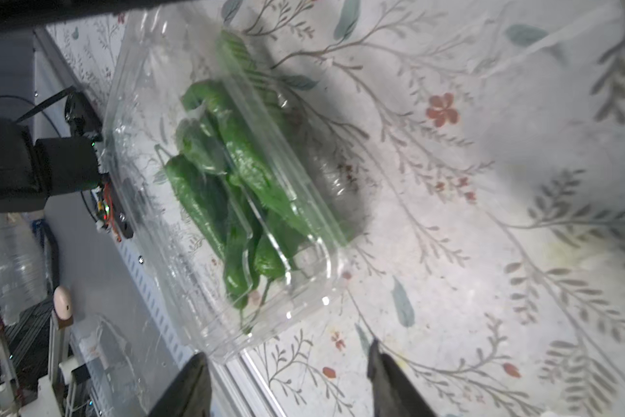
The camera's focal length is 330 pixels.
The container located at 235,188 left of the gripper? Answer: yes
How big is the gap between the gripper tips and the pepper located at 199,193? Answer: 14.4 centimetres
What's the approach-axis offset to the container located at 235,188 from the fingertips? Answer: 11.6 centimetres
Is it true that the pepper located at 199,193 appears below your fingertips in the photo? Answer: no
